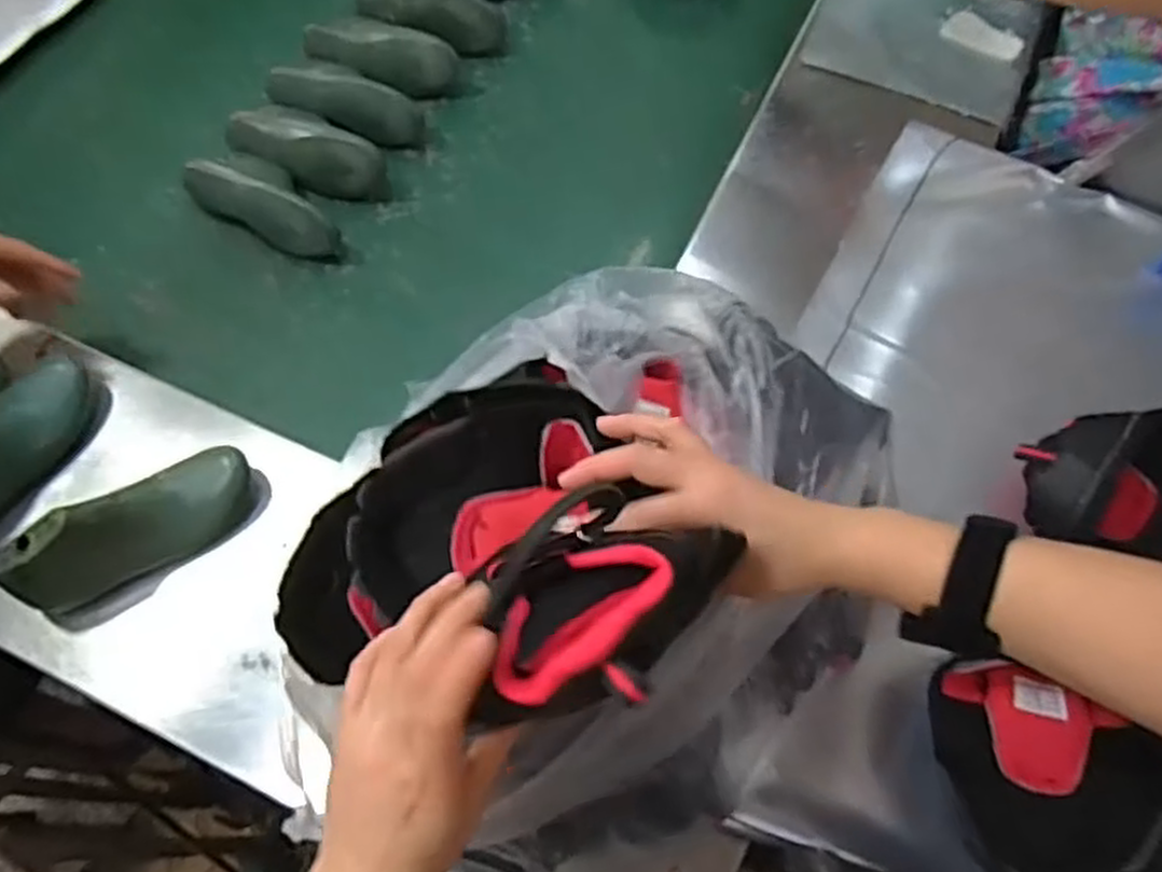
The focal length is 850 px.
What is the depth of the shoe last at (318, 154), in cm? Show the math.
Edges: (228, 119), (391, 189)
True size ≈ 18.4 cm
Size in pixels = √((391 − 228)² + (189 − 119)²) = 177 px
Distance from the camera = focal length × true size / size in pixels = 850 × 18.4 / 177 = 88.4 cm
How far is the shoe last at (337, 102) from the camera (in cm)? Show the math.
Edges: (270, 71), (427, 135)
True size ≈ 18.1 cm
Size in pixels = √((427 − 270)² + (135 − 71)²) = 170 px
Distance from the camera = focal length × true size / size in pixels = 850 × 18.1 / 170 = 90.5 cm
